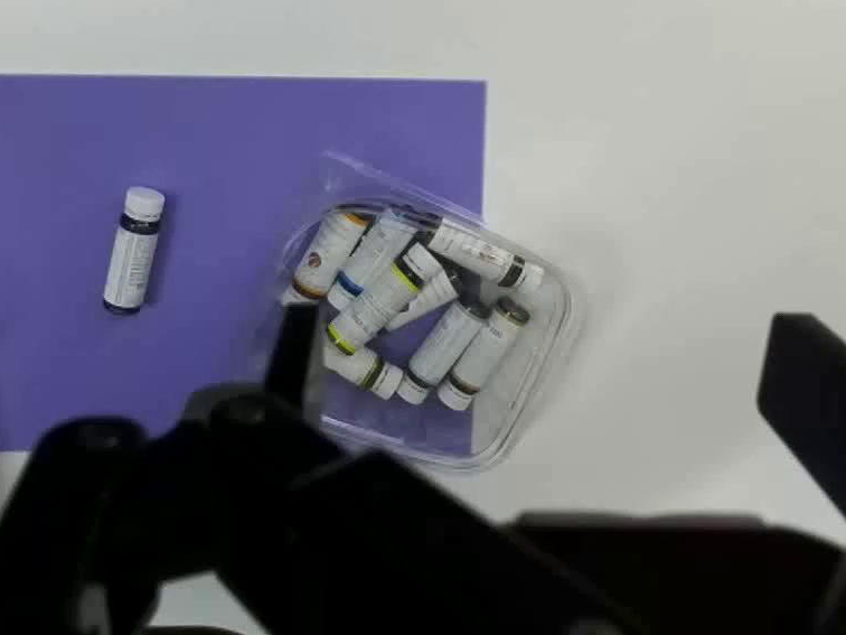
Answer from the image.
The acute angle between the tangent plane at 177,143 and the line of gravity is 89 degrees.
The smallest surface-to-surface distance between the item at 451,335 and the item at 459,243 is 1.9cm.
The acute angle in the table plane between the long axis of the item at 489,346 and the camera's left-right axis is 59 degrees.
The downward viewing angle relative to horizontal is 64 degrees.
